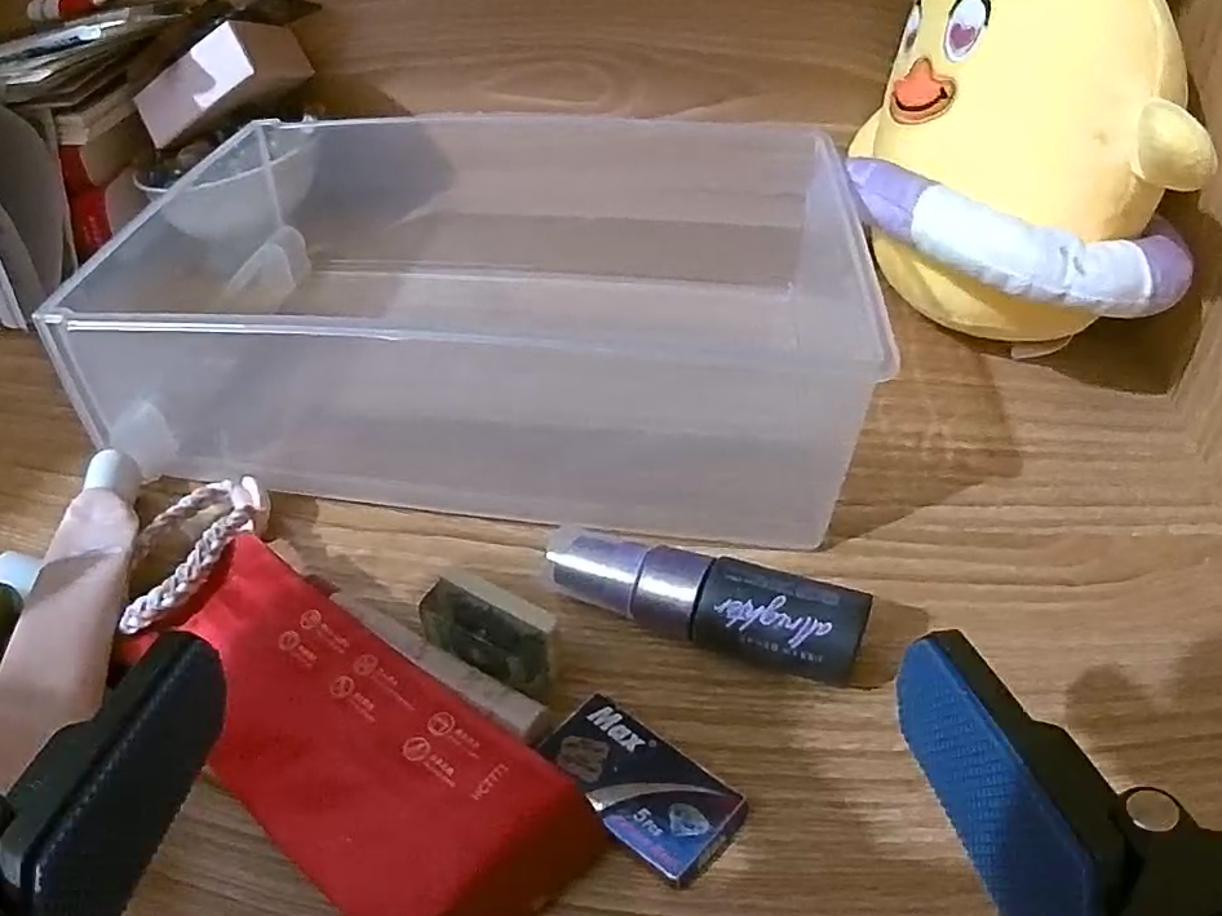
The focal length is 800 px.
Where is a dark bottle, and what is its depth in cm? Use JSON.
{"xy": [770, 618], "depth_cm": 18.9}
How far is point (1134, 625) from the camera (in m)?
0.20
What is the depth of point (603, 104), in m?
0.40
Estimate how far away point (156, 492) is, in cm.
26.6
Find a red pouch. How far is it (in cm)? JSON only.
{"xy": [441, 833], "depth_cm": 14.7}
